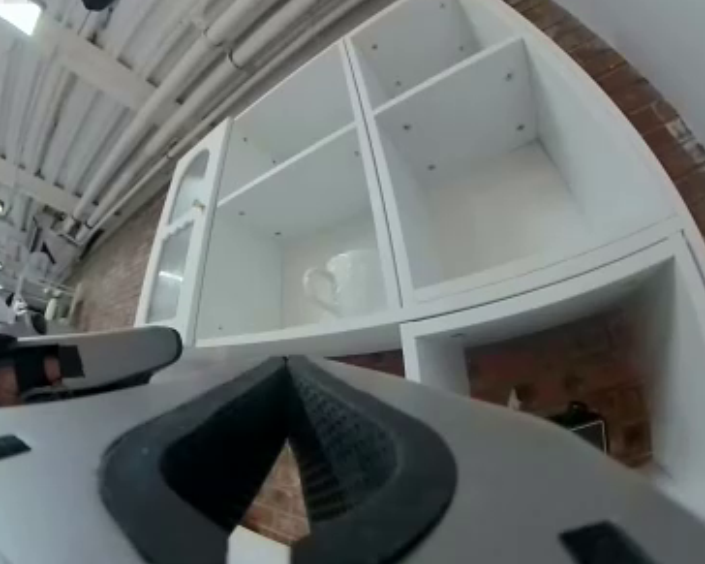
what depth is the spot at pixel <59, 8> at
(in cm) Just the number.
63.8
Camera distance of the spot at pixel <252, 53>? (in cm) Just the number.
98.8
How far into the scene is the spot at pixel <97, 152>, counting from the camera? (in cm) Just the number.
173.3
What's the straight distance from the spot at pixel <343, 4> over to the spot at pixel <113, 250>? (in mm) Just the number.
2710
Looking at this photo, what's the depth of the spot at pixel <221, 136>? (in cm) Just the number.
69.0
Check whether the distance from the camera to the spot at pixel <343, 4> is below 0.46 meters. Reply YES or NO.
NO
